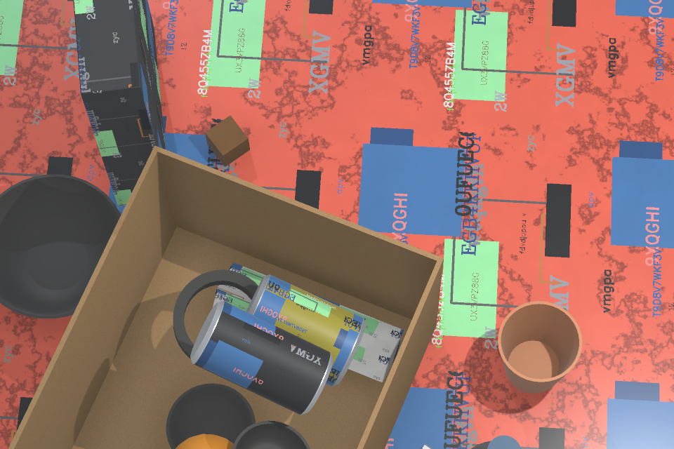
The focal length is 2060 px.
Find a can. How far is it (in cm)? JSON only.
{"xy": [262, 358], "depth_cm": 192.0}
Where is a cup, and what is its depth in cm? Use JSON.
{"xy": [538, 345], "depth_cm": 214.0}
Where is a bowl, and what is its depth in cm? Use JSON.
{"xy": [51, 243], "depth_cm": 218.5}
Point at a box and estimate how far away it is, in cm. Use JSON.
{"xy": [120, 85], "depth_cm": 191.7}
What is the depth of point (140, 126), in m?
2.00
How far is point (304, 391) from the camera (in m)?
1.93
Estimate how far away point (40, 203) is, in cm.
218.0
